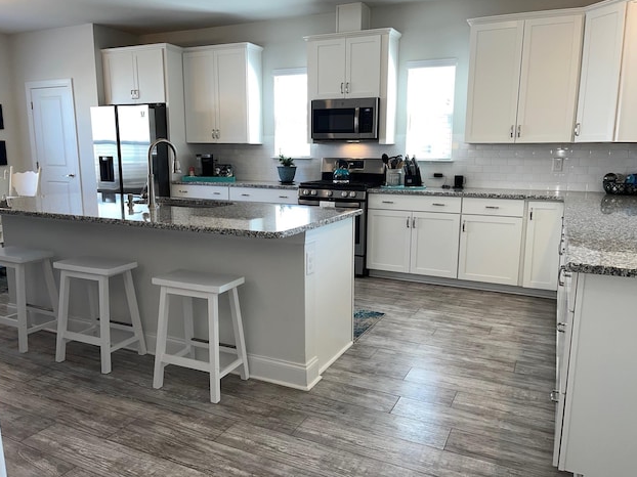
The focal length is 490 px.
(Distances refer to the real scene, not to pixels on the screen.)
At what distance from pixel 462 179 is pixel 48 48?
534 centimetres

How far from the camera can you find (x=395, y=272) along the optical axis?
4.84 metres

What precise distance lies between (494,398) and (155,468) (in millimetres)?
1669

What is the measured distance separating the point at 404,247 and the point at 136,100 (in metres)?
3.60

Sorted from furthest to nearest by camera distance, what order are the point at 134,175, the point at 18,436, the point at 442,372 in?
the point at 134,175 → the point at 442,372 → the point at 18,436

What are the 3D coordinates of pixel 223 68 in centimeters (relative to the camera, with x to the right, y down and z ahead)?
(-107, -193, 553)

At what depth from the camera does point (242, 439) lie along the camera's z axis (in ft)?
7.10

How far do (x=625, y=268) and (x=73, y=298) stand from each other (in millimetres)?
3241

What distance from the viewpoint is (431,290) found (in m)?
4.50

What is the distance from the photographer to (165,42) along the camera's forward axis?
622cm

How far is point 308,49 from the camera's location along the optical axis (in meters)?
5.02

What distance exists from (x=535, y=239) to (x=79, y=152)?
17.9 ft

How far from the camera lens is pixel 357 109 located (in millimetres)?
4850

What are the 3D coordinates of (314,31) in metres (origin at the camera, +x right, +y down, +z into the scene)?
(-0.04, -2.27, 5.35)

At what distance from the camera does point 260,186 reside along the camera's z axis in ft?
17.2

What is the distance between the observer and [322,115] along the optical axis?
503 centimetres

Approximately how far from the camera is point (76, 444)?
2123mm

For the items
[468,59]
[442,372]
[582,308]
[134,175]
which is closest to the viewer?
[582,308]

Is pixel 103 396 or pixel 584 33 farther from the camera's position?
pixel 584 33

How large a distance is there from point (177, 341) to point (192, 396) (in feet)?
1.71

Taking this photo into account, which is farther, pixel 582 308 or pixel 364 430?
pixel 364 430

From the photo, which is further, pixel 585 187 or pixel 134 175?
pixel 134 175

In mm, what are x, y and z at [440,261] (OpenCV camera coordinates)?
(1141, 215, 4552)
